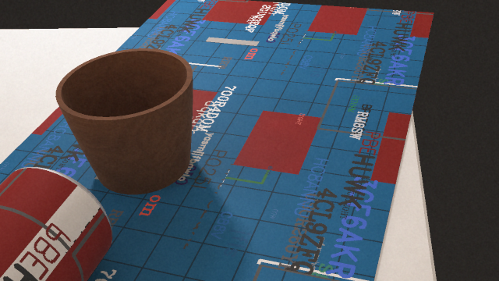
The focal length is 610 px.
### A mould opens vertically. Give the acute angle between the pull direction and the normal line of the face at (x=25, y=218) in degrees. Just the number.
22

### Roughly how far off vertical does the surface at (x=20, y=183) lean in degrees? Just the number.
84

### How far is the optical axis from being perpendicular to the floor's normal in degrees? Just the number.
36

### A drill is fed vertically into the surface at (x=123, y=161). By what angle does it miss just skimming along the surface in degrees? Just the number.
10

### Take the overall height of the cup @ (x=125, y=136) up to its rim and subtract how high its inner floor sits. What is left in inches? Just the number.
2.5

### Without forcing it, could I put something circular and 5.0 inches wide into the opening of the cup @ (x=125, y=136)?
No

